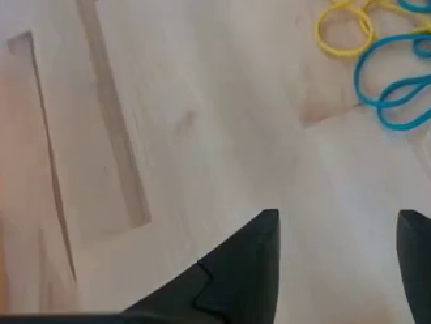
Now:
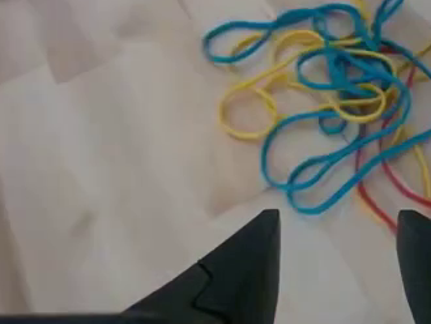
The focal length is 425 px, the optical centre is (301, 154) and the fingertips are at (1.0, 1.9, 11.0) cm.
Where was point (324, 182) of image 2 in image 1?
[414, 102]
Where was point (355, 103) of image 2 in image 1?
out of view
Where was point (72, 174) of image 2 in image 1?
[177, 77]
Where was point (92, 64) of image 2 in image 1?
out of view
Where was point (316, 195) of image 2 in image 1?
[406, 113]
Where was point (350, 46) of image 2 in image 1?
out of view
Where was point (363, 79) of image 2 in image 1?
out of view
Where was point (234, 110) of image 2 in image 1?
[331, 27]
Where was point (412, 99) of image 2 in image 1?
out of view
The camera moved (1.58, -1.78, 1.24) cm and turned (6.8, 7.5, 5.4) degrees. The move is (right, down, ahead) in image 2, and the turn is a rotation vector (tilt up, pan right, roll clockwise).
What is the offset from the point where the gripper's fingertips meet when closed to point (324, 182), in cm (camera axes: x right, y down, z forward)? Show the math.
Match in image 1: (414, 102)
Lens distortion: small
Corrected for the turn = (414, 102) rotated by (-6.8, -7.5, -5.4) degrees = (353, 146)
Shift in y = 146 - 182 = -36 px
Pixels from centre = 146 - 154 = -8 px
Depth = (focal length × move down - pixels from centre × move ahead) / shift = (425 × (-1.78) - (-8) × 1.24) / (-36) = (-756.5 - (-9.92)) / (-36) = -746.58 / (-36) = 20.7 cm
Right of the camera = (x - centre x) × depth / focal length = (324 - 301) × 20.7 / 425 = 1.1 cm
Down from the camera = (y - centre y) × depth / focal length = (182 - 154) × 20.7 / 425 = 1.4 cm
Offset = (right, down, depth) - fingertips = (1.1, 1.4, 20.7) - (1.0, 1.9, 11.0) = (0.1, -0.5, 9.7) cm
Between the fingers? no
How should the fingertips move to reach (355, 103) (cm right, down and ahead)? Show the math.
Match in image 1: out of view, so can't triangulate
Depth by eye ≈ 21.7 cm
Right of the camera = (x - centre x) × depth / focal length = (355 - 301) × 21.7 / 425 = 2.8 cm
Down from the camera = (y - centre y) × depth / focal length = (103 - 154) × 21.7 / 425 = -2.6 cm
Offset = (right, down, depth) - fingertips = (2.8, -2.6, 21.7) - (1.0, 1.9, 11.0) = (1.8, -4.5, 10.7) cm
Between the fingers? no
